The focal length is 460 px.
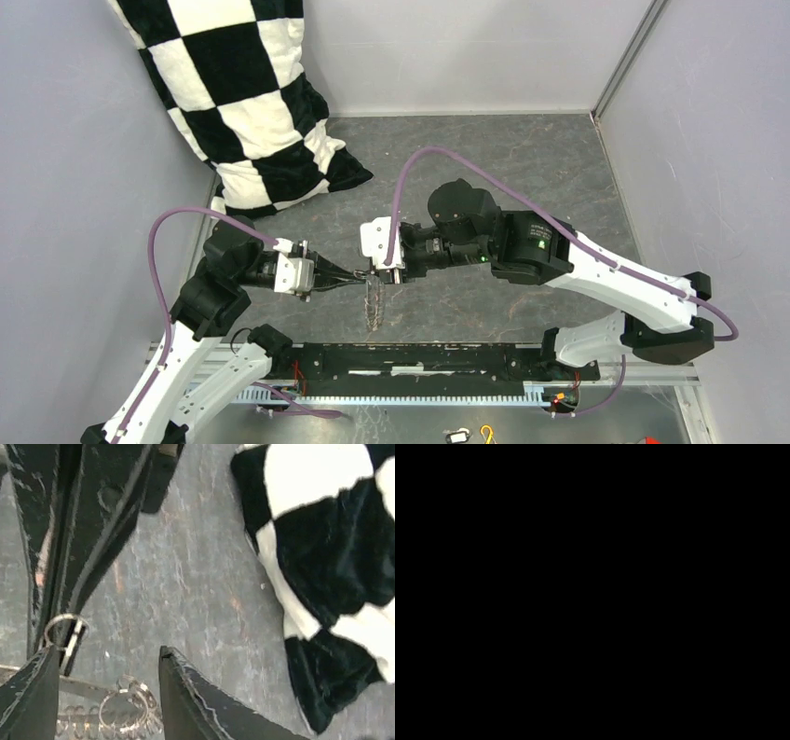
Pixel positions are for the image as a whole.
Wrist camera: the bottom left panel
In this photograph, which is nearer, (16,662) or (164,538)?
(16,662)

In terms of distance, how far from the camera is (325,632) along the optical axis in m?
0.613

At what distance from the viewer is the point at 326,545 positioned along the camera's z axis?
1.882 ft

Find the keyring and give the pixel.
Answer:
[120, 714]

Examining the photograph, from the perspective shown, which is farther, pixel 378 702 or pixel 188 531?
pixel 378 702

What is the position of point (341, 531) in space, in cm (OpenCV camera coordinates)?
(16.0, -7.0, 56.7)

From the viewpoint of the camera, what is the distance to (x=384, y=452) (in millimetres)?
585

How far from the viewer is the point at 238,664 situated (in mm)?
618

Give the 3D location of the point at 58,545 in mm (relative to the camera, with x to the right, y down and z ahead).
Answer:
(-50, -17, 158)

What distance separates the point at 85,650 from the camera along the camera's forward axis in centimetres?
51.7

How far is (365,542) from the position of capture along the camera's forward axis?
56.3 centimetres

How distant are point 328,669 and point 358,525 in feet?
0.626

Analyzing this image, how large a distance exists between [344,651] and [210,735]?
57.2 centimetres

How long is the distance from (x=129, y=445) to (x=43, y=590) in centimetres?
6.2

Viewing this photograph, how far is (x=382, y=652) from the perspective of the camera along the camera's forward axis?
0.636 meters

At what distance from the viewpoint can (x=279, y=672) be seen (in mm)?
648

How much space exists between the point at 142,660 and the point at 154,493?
1.235 feet

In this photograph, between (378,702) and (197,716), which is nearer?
(197,716)
